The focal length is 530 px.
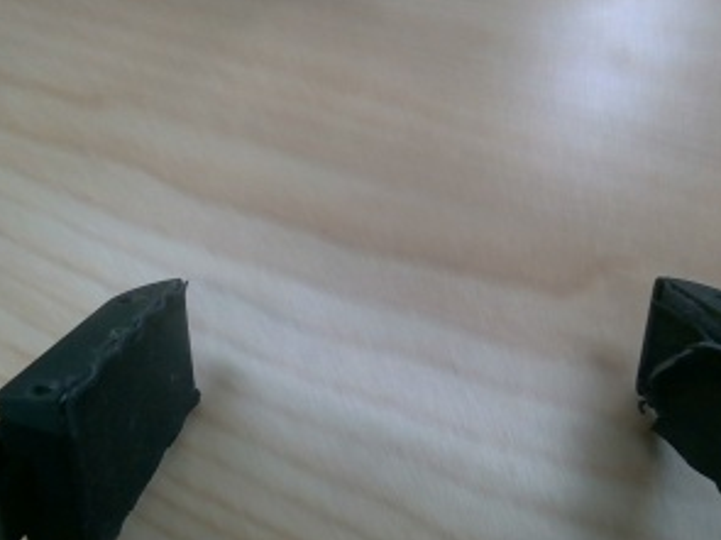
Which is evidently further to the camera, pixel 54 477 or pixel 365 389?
pixel 365 389

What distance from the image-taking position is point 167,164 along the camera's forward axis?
14.9 centimetres

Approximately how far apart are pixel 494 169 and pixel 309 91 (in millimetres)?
59

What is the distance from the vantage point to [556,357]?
0.390 ft

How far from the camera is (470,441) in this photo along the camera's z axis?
0.369ft

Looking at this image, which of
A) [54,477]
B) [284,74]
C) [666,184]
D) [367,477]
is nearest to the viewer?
[54,477]

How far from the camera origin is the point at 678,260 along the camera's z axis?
0.127 metres

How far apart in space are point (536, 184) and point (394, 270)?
4.4 centimetres

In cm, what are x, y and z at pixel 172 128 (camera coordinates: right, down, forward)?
(-5.4, -4.1, 15.5)

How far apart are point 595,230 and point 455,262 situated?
36 mm

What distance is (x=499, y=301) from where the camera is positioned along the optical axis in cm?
12.5

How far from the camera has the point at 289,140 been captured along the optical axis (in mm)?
150

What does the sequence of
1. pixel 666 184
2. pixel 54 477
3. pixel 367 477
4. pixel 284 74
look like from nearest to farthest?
pixel 54 477 → pixel 367 477 → pixel 666 184 → pixel 284 74

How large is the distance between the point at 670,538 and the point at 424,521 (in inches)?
1.91

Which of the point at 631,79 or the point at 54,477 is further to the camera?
the point at 631,79

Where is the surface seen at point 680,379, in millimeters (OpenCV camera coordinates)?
(49, 17, 80)

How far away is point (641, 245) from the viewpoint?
0.129 m

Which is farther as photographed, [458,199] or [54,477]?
[458,199]

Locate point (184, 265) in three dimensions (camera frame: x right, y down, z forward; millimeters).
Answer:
(-44, -1, 135)

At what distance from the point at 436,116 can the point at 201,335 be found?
8.7 centimetres

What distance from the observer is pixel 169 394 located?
0.088m

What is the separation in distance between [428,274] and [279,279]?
37mm

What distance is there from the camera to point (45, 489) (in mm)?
64
